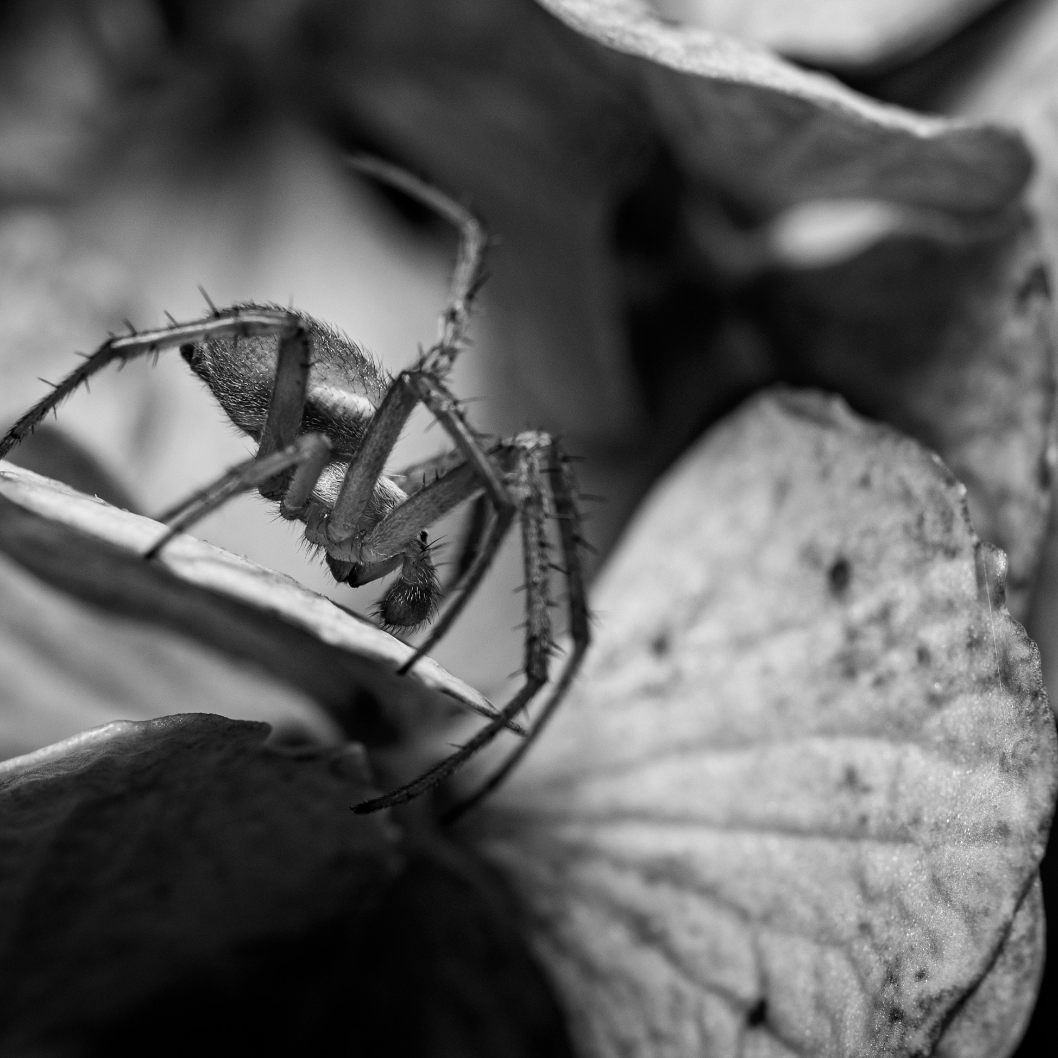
How much distance separates the camera from the spider at (358, 444)?
[1] 14.8 cm [2] 21.3 cm [3] 10.2 cm [4] 7.1 cm
4
Compute the depth of pixel (420, 845) in camera coordinates.
[1] 3.6 cm [2] 13.1 cm [3] 6.9 cm [4] 1.9 cm
3
please estimate depth for pixel (603, 684)
[1] 13.7 cm [2] 6.9 cm
2
How far away does pixel (500, 806) sit from the point where this was shot?
[1] 12.2 cm [2] 3.9 cm [3] 6.9 cm [4] 2.2 cm
3
Tell me the distance from the camera to pixel (904, 793).
[1] 55.0 cm [2] 26.7 cm [3] 12.9 cm [4] 6.3 cm
4
How far is the spider at (358, 444) away from pixel (603, 684)?
0.8 cm.
